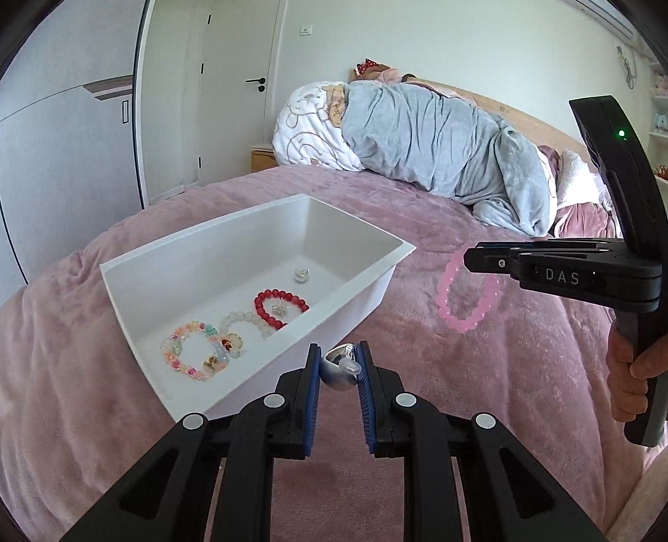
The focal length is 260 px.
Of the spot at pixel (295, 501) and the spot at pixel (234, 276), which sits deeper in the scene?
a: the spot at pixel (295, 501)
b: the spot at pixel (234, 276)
b
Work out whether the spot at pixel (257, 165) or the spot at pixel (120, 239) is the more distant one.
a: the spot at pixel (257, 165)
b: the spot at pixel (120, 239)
a
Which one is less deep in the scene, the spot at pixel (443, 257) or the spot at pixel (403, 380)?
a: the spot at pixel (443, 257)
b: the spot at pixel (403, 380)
b
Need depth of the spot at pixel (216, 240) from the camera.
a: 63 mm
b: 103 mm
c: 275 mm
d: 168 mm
c
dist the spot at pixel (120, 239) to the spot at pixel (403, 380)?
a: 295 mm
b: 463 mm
b
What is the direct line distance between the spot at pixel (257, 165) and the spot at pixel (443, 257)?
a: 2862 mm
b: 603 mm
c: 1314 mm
c
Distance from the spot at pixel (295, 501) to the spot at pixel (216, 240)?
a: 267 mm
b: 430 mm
a
